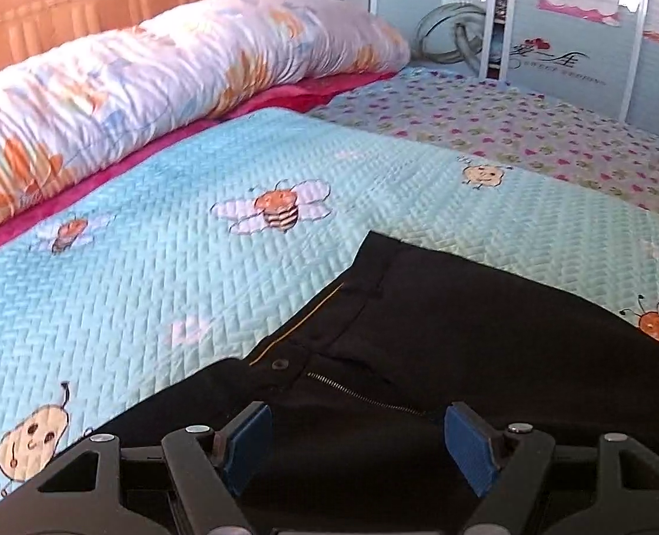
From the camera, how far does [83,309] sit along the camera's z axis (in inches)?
18.51

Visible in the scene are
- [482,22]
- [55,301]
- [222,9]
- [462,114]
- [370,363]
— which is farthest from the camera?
[482,22]

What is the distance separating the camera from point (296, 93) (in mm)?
1046

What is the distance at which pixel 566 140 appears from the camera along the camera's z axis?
950 millimetres

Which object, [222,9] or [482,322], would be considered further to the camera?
[222,9]

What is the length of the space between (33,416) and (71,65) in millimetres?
620

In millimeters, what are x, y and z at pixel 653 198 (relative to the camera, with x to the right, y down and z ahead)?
(675, -163, 727)

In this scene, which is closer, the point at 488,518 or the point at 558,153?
the point at 488,518

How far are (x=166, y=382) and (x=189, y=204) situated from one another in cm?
34.4

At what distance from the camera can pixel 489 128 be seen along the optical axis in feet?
3.217

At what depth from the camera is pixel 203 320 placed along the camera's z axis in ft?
1.511

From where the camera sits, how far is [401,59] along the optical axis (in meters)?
1.385

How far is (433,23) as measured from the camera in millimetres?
2025

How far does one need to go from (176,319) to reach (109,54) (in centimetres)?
57.5

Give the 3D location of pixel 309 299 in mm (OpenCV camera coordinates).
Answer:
(-23, 35, 485)

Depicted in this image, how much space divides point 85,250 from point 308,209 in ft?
1.108

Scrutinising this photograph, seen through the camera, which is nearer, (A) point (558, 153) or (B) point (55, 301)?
(B) point (55, 301)

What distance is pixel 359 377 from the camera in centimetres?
37.5

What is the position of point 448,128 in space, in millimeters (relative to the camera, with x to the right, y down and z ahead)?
(273, -331, 968)

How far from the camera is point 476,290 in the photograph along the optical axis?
42.0 centimetres

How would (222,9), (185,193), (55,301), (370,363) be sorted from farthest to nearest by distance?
(222,9) > (185,193) > (55,301) > (370,363)

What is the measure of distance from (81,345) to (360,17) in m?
1.208

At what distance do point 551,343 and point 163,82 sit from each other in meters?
0.756
